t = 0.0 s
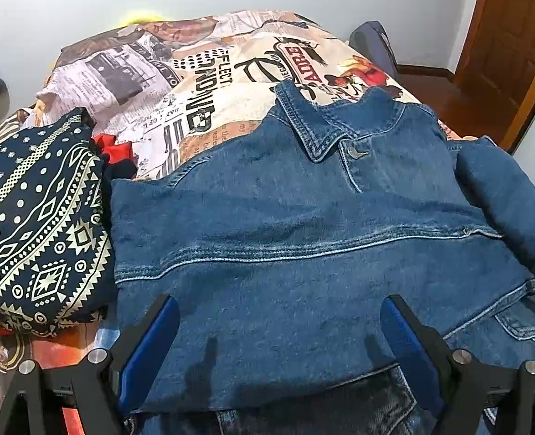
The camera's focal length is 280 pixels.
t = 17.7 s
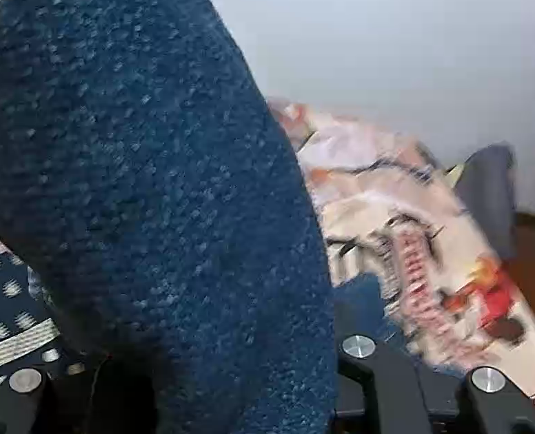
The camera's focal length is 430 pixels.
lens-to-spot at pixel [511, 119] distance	148.0 centimeters
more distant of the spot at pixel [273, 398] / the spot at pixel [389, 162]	the spot at pixel [389, 162]
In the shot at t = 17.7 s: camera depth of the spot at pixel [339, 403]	7.6 centimeters
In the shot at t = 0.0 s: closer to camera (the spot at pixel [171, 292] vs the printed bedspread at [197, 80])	the spot at pixel [171, 292]
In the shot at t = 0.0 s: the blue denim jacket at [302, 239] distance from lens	21.6 centimeters
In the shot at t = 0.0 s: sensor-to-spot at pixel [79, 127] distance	24.5 centimeters
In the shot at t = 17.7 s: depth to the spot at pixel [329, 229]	55.7 centimeters
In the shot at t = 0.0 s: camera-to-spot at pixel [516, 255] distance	20.6 centimeters
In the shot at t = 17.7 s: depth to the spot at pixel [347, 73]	136.3 centimeters
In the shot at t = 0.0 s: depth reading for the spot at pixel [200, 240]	19.8 centimeters
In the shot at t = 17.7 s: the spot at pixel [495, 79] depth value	137.6 centimeters
